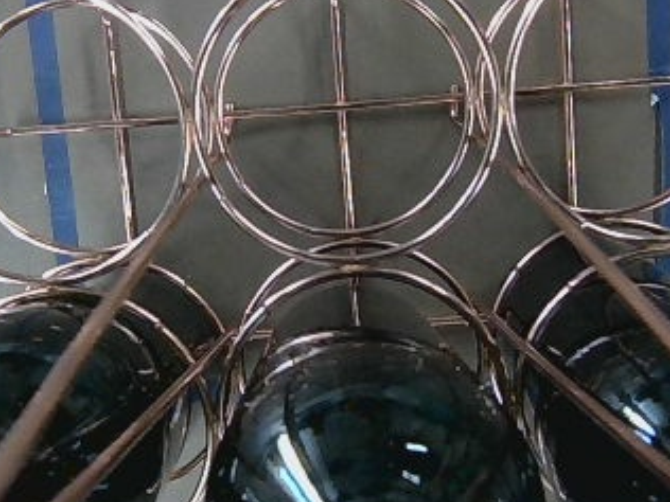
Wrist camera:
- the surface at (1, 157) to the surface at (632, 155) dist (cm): 24.8
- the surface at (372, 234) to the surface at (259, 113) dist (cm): 6.4
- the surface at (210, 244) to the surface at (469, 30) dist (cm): 13.1
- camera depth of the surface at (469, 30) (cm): 37.5
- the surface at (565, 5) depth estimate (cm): 37.1
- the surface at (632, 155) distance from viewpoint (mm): 382
